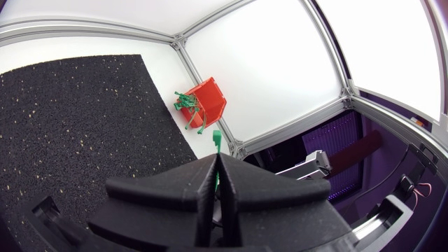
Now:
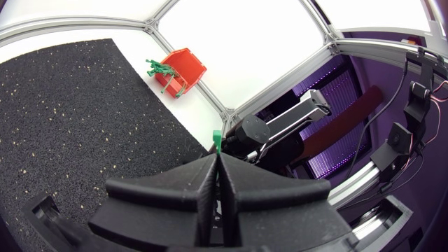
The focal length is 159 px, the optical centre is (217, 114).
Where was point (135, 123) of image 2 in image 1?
[158, 158]
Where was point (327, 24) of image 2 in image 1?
[347, 78]
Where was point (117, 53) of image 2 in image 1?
[145, 74]
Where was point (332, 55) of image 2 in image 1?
[344, 108]
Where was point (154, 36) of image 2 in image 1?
[180, 53]
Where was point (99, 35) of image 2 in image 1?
[127, 47]
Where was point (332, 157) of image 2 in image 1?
hidden
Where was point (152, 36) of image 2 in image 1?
[178, 52]
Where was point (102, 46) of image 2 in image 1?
[131, 64]
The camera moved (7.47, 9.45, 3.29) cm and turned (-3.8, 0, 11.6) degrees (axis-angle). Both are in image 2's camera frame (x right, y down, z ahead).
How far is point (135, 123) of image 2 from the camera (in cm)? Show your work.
In image 1: (158, 158)
Lens distortion: too large to triangulate
Depth ≈ 35.6 cm
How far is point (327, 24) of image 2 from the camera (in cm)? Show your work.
In image 1: (347, 78)
Lens distortion: too large to triangulate
Depth ≈ 58.4 cm
